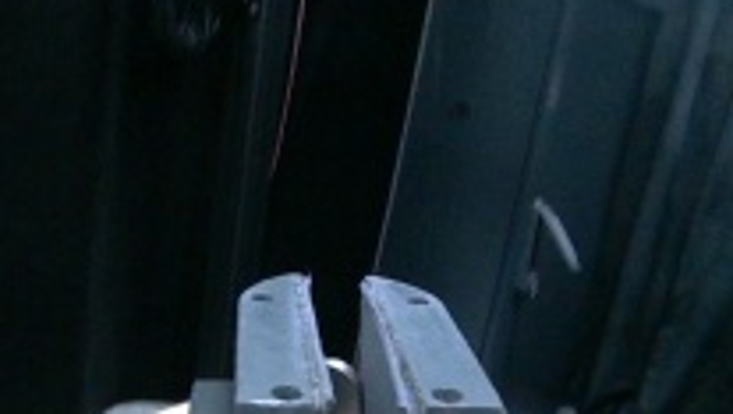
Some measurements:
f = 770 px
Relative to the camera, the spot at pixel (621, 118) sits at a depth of 1.90 metres.
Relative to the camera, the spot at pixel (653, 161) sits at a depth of 2.03 metres.
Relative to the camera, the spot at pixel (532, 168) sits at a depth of 1.53 metres.
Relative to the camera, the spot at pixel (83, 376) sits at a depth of 1.43 metres.
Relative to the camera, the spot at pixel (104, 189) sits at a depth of 1.38 metres.
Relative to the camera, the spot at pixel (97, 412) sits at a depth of 1.48 metres.
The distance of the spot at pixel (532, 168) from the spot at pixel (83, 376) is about 0.96 metres.
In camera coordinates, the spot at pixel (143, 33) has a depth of 1.38 metres.
